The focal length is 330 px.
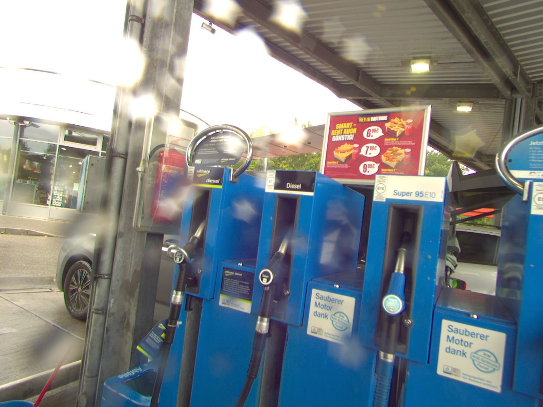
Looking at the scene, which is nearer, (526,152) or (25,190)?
(526,152)

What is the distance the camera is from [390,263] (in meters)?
2.27

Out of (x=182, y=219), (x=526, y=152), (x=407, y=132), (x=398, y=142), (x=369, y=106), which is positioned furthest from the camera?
(x=526, y=152)

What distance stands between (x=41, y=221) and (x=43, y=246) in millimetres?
4630

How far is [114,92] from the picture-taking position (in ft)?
7.04

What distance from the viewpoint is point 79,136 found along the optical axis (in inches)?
579

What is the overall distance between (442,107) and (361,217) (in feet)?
1.90

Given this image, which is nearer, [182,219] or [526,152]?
[182,219]

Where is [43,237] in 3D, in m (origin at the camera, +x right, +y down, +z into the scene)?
(-6.46, 0.94, 9.39)

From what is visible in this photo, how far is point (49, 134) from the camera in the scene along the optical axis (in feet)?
50.8

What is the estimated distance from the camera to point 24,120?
1284cm

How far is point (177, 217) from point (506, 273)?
1.63 m

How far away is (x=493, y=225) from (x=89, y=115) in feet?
47.7

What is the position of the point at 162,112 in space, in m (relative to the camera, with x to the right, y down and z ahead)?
(-0.63, -0.51, 1.95)

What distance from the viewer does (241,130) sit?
1374 mm

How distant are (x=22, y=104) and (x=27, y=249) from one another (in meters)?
7.81

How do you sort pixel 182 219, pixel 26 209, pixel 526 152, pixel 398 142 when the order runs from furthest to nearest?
pixel 26 209
pixel 526 152
pixel 182 219
pixel 398 142

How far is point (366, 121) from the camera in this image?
1255mm

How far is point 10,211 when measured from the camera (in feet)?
42.0

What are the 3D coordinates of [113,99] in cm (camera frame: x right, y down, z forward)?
(-102, -64, 216)

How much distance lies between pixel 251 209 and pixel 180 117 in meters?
0.80

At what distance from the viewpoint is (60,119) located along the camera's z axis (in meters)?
12.7
